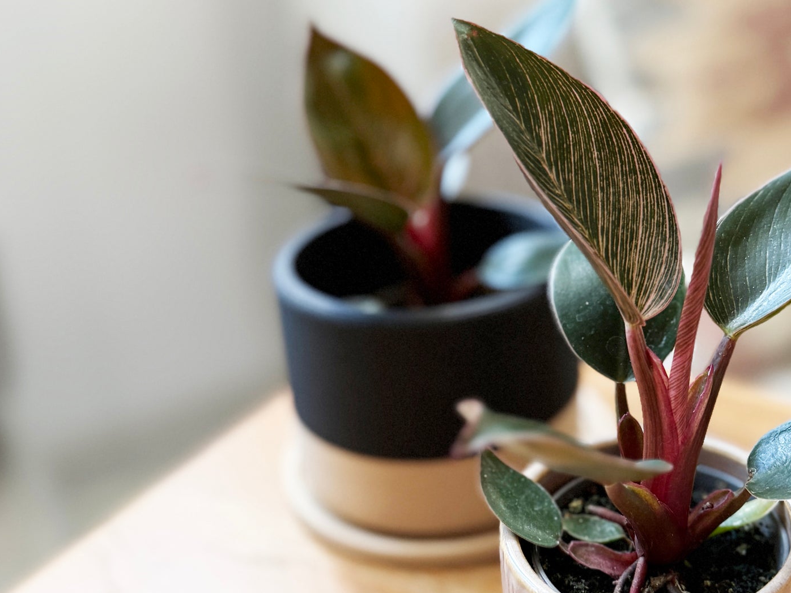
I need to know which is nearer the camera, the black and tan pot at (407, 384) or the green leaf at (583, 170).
green leaf
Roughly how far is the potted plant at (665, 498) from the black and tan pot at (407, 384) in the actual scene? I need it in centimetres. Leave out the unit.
13.5
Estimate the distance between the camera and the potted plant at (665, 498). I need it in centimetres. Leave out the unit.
53.4
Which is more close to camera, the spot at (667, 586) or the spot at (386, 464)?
spot at (667, 586)
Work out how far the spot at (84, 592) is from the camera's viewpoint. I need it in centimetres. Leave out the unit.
66.0
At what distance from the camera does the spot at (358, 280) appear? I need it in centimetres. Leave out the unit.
72.8
